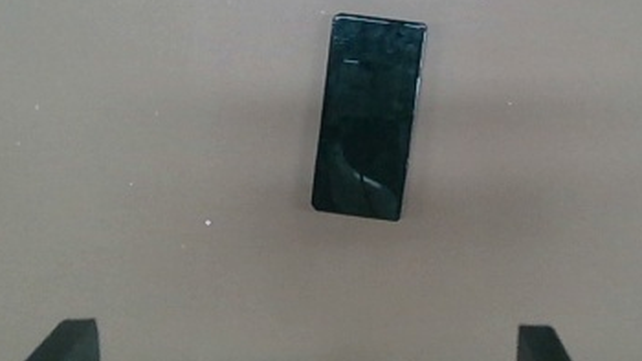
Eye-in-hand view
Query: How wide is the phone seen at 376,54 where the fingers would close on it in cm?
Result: 6.9 cm
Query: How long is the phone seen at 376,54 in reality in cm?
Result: 15.6 cm
